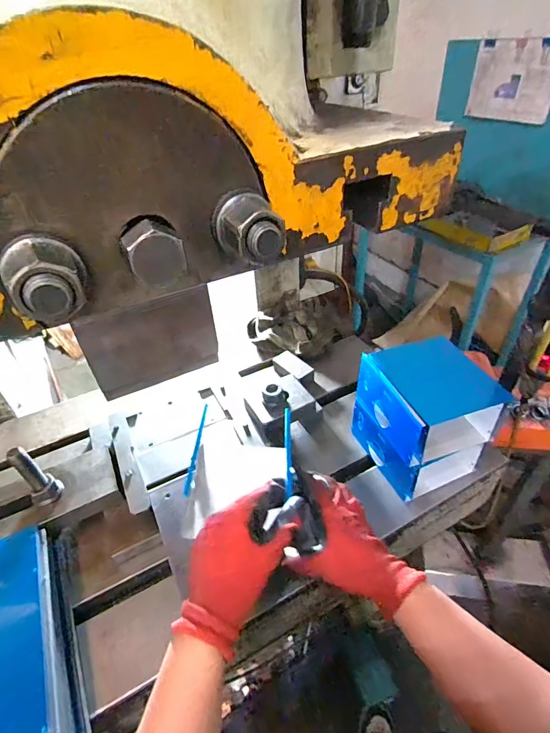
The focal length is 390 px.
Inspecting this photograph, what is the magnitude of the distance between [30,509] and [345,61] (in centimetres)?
67.5

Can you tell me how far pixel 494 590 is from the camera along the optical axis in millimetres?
1285

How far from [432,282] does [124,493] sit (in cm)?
203.8

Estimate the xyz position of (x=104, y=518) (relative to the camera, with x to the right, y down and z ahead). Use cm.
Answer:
(-23.6, 21.0, 53.4)

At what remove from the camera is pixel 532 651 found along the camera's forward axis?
1.203 metres

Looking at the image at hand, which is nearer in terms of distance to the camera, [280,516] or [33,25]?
[33,25]

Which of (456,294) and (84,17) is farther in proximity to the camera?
(456,294)

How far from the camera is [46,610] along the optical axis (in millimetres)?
425

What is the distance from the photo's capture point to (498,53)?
1.252 metres

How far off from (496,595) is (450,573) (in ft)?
0.474

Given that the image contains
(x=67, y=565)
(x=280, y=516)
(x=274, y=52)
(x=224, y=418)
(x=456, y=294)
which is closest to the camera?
(x=274, y=52)

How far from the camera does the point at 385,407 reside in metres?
0.535

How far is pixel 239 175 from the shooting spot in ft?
0.716

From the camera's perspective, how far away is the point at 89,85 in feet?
0.551

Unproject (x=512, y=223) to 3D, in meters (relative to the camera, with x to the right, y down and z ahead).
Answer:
(0.837, -0.503, 1.356)

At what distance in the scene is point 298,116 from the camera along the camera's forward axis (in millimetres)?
271

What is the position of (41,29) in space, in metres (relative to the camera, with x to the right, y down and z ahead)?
(-0.092, -0.132, 0.151)

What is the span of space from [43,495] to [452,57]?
5.983ft

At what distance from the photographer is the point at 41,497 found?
513mm

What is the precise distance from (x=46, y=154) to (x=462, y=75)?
1.719m

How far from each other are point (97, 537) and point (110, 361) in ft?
0.817

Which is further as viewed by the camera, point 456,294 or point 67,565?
point 456,294

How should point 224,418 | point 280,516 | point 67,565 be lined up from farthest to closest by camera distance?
point 224,418 > point 67,565 > point 280,516
